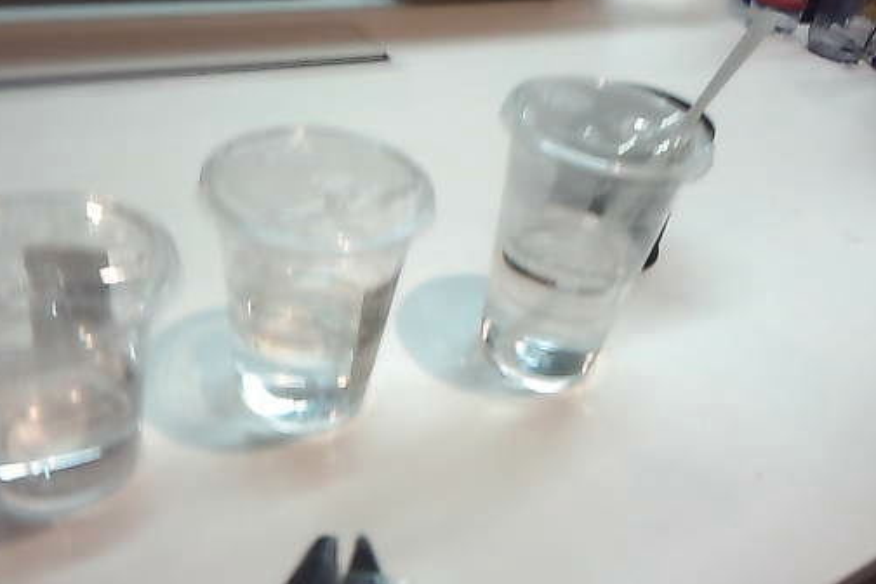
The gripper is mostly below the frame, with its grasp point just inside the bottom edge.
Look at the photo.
1. Please find the distance between the shortest cup at pixel 322,207 and the gripper's fingertips.
[A] 36.0 in
[B] 17.9 in
[C] 8.8 in
C
